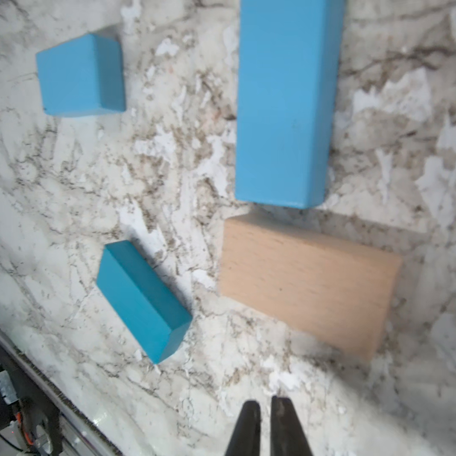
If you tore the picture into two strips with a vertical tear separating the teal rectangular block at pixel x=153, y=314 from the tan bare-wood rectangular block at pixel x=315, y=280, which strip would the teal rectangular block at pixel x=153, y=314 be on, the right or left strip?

left

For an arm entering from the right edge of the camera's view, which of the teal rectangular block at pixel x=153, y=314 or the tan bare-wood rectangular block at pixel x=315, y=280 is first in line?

the tan bare-wood rectangular block

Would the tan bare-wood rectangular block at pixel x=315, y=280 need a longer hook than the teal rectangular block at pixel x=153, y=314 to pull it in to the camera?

no

